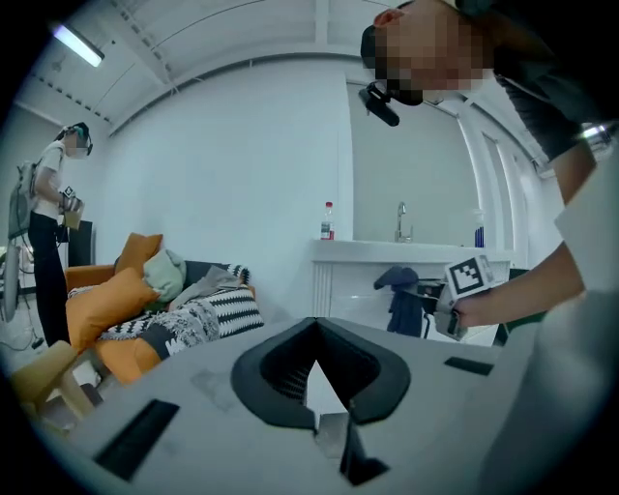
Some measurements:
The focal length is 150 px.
<question>Range to the cloth at (x=402, y=299)?</question>
<answer>12.2 in.</answer>
<question>Tell me whether the spot at (x=240, y=174) is closer to the camera than the spot at (x=408, y=251).</question>
<answer>No.</answer>
<question>Is it the spot at (x=337, y=143) or the spot at (x=405, y=145) that's farther from the camera?</question>
<answer>The spot at (x=405, y=145).</answer>
<question>Range to the spot at (x=186, y=178)?</question>
<answer>33.3 in.</answer>
